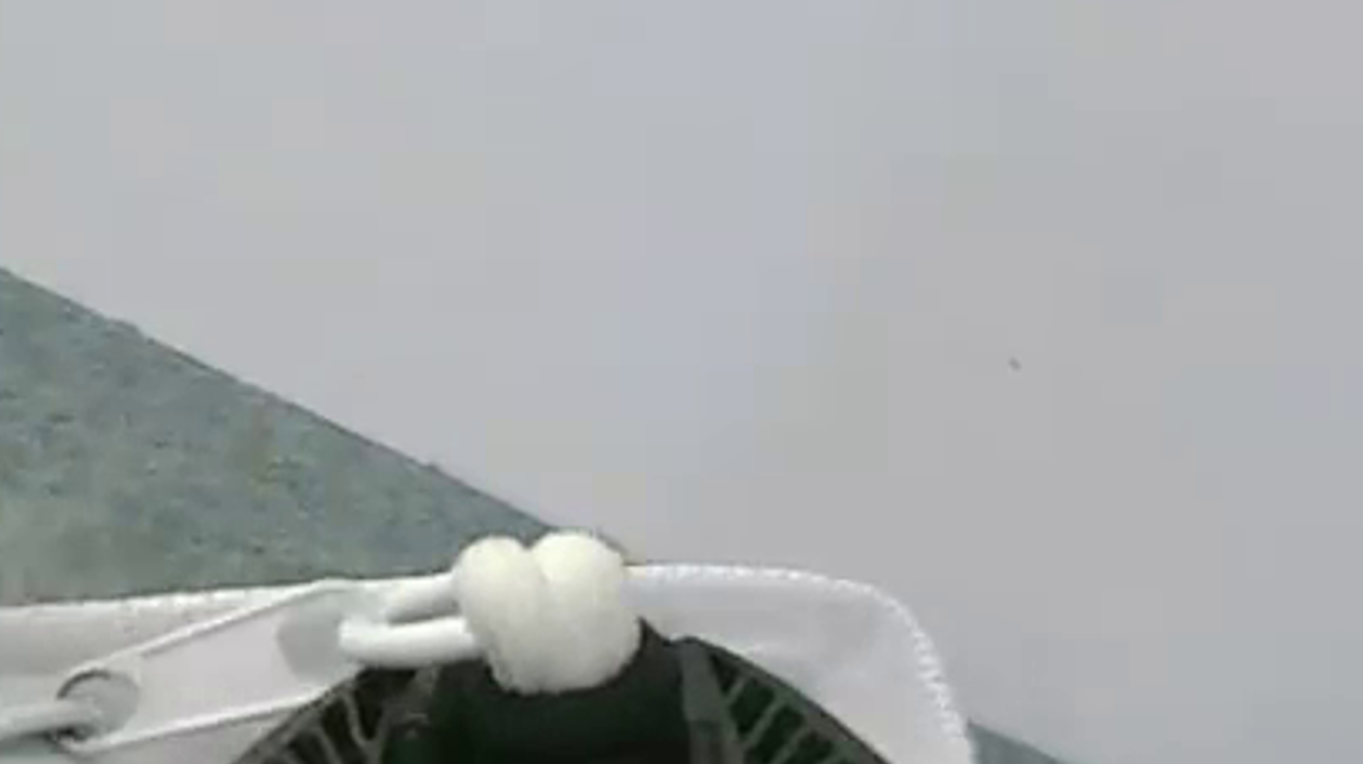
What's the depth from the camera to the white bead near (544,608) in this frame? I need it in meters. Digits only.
0.13
